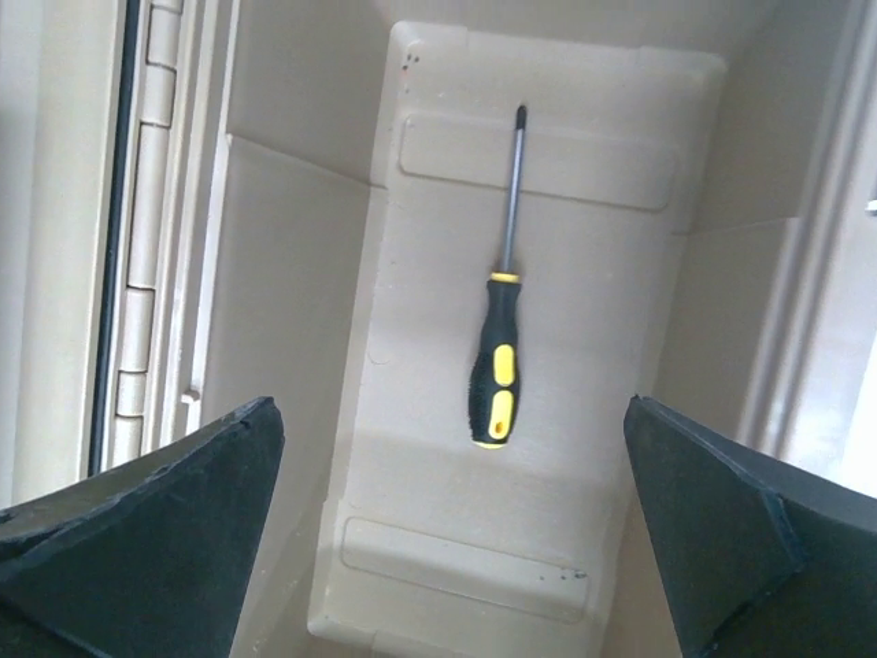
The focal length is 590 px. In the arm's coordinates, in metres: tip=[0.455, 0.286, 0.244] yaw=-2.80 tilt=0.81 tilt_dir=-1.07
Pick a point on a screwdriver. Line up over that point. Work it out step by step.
Screwdriver: pixel (493, 390)
Where the gripper would land: (513, 338)
Error right in the image ≈ -0.010 m
Error up in the image ≈ -0.029 m
Image right, in the arm's axes = (cos(yaw), sin(yaw)) = (cos(-2.80), sin(-2.80)) = (-0.942, -0.335)
Image up, in the arm's axes = (-sin(yaw), cos(yaw)) = (0.335, -0.942)
Move = error right * image right + error up * image up = -0.010 * (-0.942, -0.335) + (-0.029) * (0.335, -0.942) = (0.000, 0.031) m
New position = tip + move = (0.455, 0.286) + (0.000, 0.031) = (0.455, 0.317) m
Distance to move = sqrt(0.000^2 + 0.031^2) = 0.031 m
Lined up to begin with (within 0.02 m)? 0.031 >= 0.02, so no
